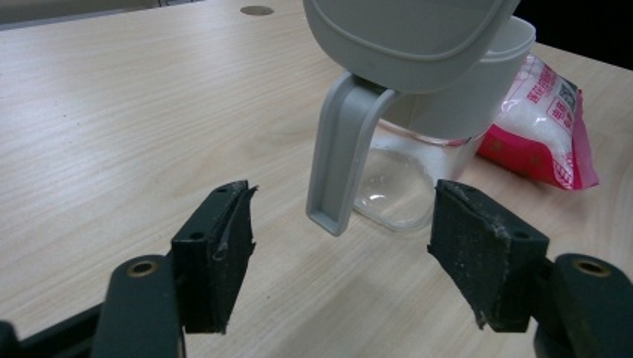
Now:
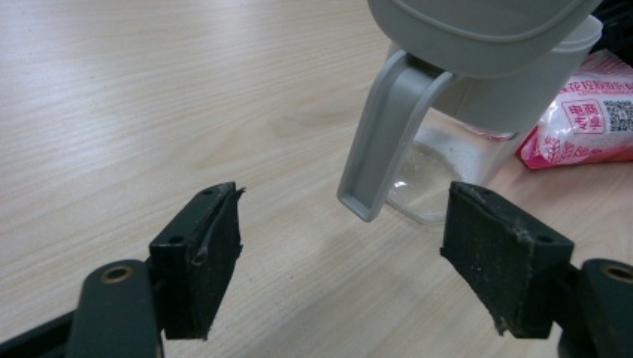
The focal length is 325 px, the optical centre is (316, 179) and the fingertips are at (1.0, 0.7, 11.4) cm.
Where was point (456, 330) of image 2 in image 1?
[431, 334]
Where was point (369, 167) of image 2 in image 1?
[331, 184]
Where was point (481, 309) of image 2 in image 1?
[456, 310]
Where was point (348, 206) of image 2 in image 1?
[318, 222]
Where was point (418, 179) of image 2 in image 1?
[386, 189]
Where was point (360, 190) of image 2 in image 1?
[327, 205]
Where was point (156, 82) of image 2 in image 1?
[129, 115]
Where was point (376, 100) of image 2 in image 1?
[328, 120]
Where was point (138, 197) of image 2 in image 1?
[115, 231]
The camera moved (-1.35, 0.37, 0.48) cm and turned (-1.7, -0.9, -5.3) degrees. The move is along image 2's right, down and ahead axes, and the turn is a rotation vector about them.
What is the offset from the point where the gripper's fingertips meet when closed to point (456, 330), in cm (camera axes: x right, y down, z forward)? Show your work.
Match in image 1: (431, 334)
Lens distortion: small
Corrected for the turn = (431, 334) rotated by (1.7, 0.9, 5.3) degrees = (421, 333)
Shift in x = 421 − 456 = -35 px
Pixels from centre = 421 − 316 = 105 px
Depth = (focal length × move right − pixels from centre × move ahead) ÷ shift = (325 × (-1.35) − 105 × 0.48) ÷ (-35) = (-438.75 − 50.4) ÷ (-35) = -489.15 ÷ (-35) = 14.0 cm
Right of the camera = (x − centre x) × depth ÷ focal length = (456 − 316) × 14.0 ÷ 325 = 6.0 cm
Down from the camera = (y − centre y) × depth ÷ focal length = (330 − 179) × 14.0 ÷ 325 = 6.5 cm
Offset = (right, down, depth) − fingertips = (6.0, 6.5, 14.0) − (1.0, 0.7, 11.4) = (5.0, 5.8, 2.6) cm
Between the fingers? no
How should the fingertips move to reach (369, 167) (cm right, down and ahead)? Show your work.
Match in image 1: (331, 184)
Lens distortion: small
Corrected for the turn = (331, 184) rotated by (1.7, 0.9, 5.3) degrees = (336, 176)
Shift in x = 336 − 369 = -33 px
Pixels from centre = 336 − 316 = 20 px
Depth = (focal length × move right − pixels from centre × move ahead) ÷ shift = (325 × (-1.35) − 20 × 0.48) ÷ (-33) = (-438.75 − 9.6) ÷ (-33) = -448.35 ÷ (-33) = 13.6 cm
Right of the camera = (x − centre x) × depth ÷ focal length = (369 − 316) × 13.6 ÷ 325 = 2.2 cm
Down from the camera = (y − centre y) × depth ÷ focal length = (167 − 179) × 13.6 ÷ 325 = -0.5 cm
Offset = (right, down, depth) − fingertips = (2.2, -0.5, 13.6) − (1.0, 0.7, 11.4) = (1.2, -1.2, 2.2) cm
Between the fingers? no
